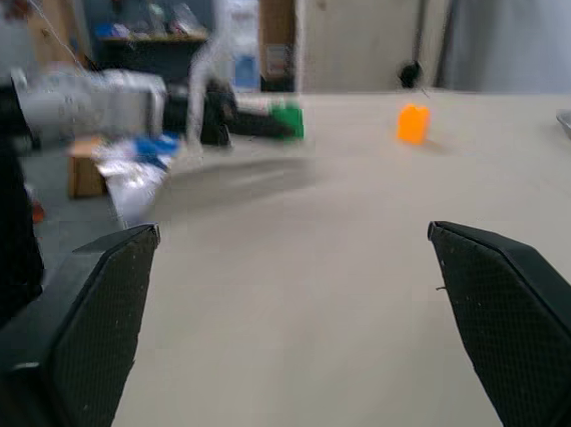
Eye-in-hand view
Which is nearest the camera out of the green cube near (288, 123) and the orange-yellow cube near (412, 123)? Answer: The green cube is closer to the camera.
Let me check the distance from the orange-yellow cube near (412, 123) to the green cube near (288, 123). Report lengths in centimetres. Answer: I'd say 19.2 centimetres.
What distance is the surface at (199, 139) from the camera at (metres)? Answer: Somewhere near 0.404 metres.
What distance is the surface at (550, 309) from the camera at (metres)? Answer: About 0.063 metres from the camera.
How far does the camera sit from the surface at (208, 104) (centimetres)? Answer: Approximately 39.5 centimetres.
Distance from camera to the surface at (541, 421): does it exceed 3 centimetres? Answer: Yep.
